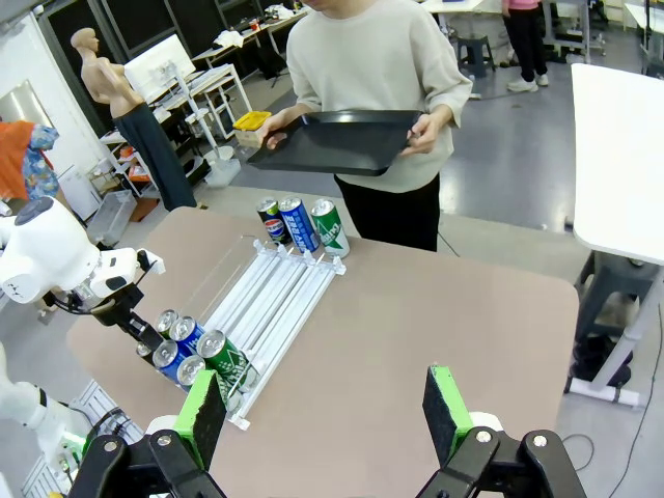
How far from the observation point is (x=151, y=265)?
581 mm

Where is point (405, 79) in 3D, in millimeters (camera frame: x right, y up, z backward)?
(162, 395, -766)

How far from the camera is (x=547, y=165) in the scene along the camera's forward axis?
217.4cm

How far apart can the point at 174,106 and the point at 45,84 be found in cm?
189.6

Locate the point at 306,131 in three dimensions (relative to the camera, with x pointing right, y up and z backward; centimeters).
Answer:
(-6.5, 31.3, -90.4)

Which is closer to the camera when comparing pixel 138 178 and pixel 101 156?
pixel 138 178

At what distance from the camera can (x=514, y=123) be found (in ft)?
8.494

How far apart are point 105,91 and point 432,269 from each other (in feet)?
7.547

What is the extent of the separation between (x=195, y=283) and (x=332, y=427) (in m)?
0.518

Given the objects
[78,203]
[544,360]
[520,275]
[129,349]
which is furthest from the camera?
[78,203]

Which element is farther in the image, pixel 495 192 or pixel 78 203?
pixel 78 203

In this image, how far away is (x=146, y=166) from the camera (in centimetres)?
251.0

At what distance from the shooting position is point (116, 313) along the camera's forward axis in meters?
0.524

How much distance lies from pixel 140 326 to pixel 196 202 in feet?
8.669

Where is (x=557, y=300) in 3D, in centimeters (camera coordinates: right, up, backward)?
(40.0, -7.8, -58.3)

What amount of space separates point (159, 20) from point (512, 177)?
4312 mm

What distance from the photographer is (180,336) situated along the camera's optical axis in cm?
58.1

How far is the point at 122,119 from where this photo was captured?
2.054 meters

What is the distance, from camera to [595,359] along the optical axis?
4.104ft

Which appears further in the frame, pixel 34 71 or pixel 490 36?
pixel 490 36

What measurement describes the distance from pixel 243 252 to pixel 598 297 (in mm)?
1273

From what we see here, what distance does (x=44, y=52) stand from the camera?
273.2cm

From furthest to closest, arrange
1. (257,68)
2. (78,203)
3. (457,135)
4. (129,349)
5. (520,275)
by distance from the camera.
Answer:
1. (257,68)
2. (78,203)
3. (457,135)
4. (129,349)
5. (520,275)
